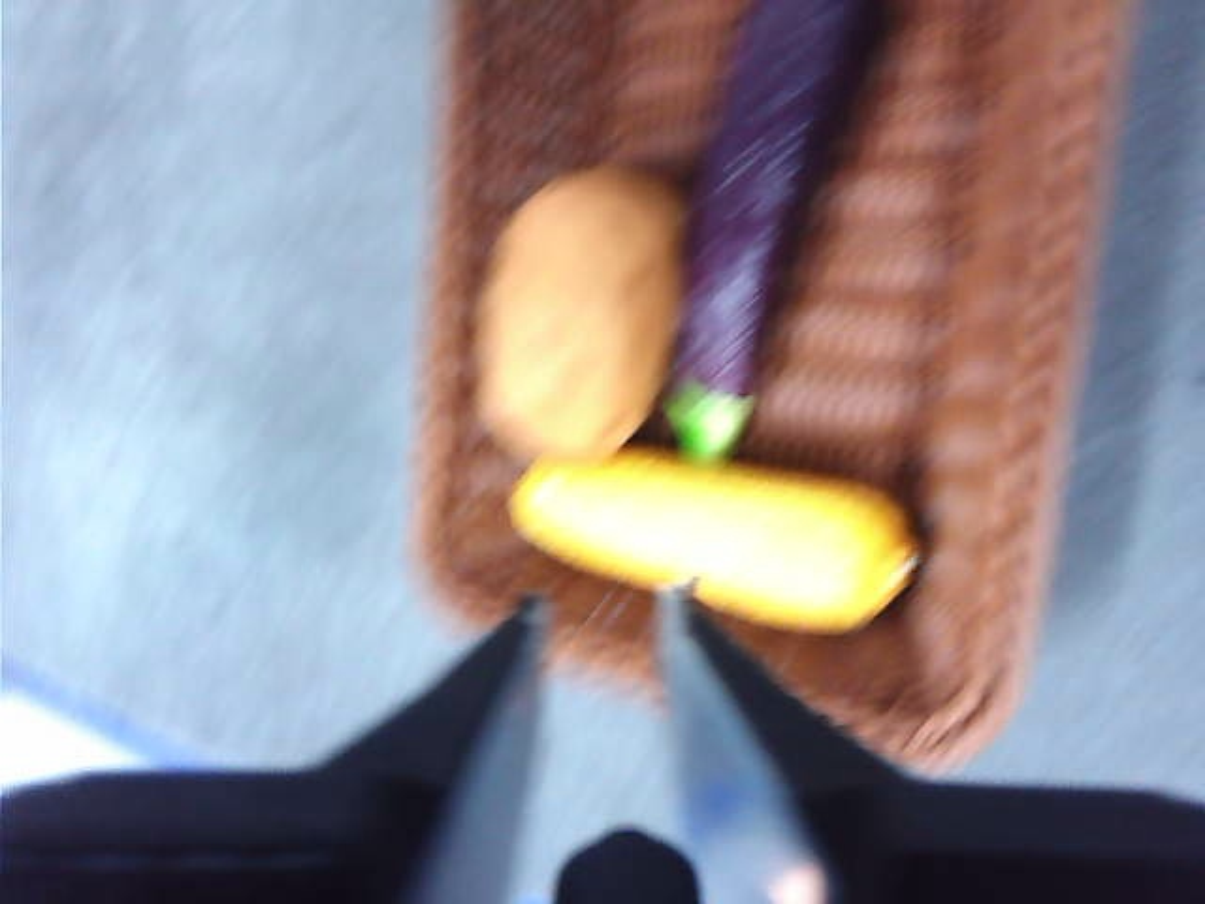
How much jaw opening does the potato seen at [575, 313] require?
About 6.6 cm

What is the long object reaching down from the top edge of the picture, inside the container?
A purple eggplant

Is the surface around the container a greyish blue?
Yes, it is greyish blue.

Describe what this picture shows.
A blurry view past a gripper's two fingers shows a brown woven basket holding a long purple eggplant, a tan potato-like item and a yellow item that looks like corn, on a grey-blue surface.

